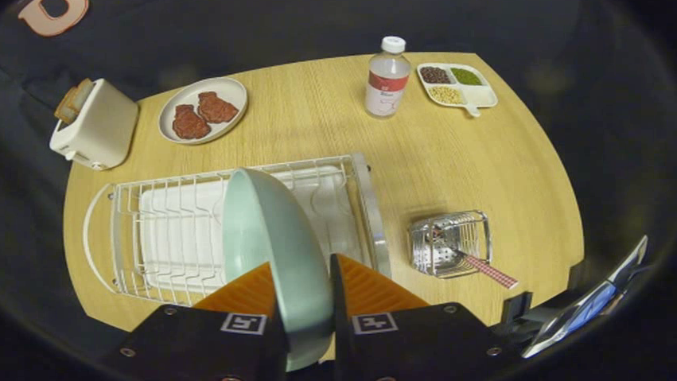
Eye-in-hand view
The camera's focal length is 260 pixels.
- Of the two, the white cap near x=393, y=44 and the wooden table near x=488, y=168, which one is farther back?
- The wooden table
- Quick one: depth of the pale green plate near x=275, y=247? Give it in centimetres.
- 10.2 cm
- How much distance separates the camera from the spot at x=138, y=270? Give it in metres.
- 0.348 m
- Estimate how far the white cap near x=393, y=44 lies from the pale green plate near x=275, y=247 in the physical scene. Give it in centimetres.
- 31.1 cm
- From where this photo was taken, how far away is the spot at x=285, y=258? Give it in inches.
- 4.0 in
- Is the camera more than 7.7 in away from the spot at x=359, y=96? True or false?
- True
